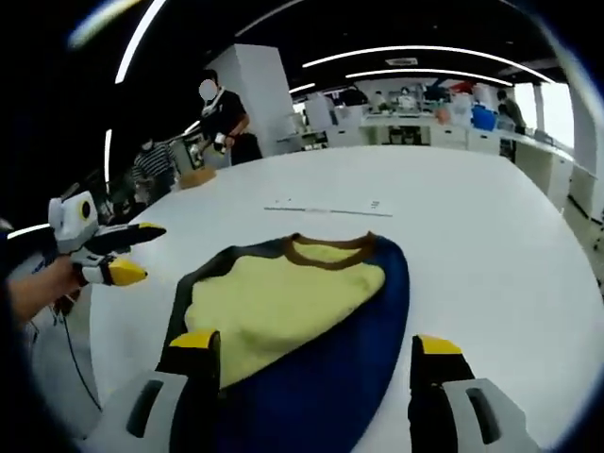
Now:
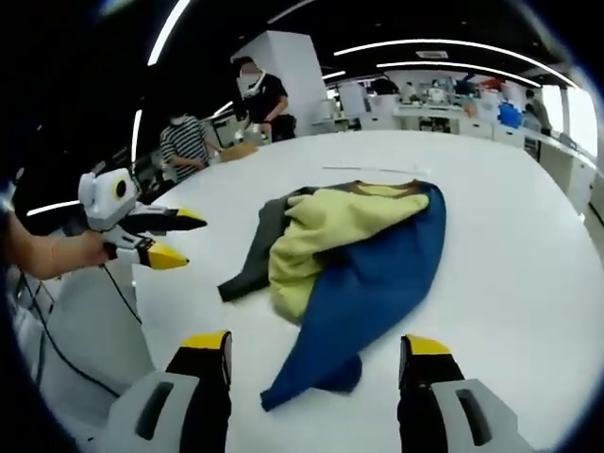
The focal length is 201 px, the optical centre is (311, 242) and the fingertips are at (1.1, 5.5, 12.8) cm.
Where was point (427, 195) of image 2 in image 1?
[382, 266]
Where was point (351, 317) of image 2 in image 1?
out of view
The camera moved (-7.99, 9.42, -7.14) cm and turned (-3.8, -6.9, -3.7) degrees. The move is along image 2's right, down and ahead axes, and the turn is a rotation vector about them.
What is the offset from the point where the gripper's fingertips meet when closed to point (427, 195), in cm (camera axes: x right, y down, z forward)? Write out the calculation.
In image 1: (382, 266)
Lens distortion: too large to triangulate
Depth ≈ 27.2 cm
Right of the camera ≈ 18.1 cm
Down from the camera ≈ -7.4 cm
Offset = (right, down, depth) - fingertips = (18.1, -7.4, 27.2) - (1.1, 5.5, 12.8) = (17.0, -12.9, 14.4) cm
Between the fingers? no
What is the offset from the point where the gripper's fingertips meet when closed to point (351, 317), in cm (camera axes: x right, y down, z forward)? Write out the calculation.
In image 1: out of view, so can't triangulate
Depth ≈ 15.5 cm
Right of the camera ≈ 3.3 cm
Down from the camera ≈ 6.2 cm
Offset = (right, down, depth) - fingertips = (3.3, 6.2, 15.5) - (1.1, 5.5, 12.8) = (2.2, 0.7, 2.7) cm
Between the fingers? no
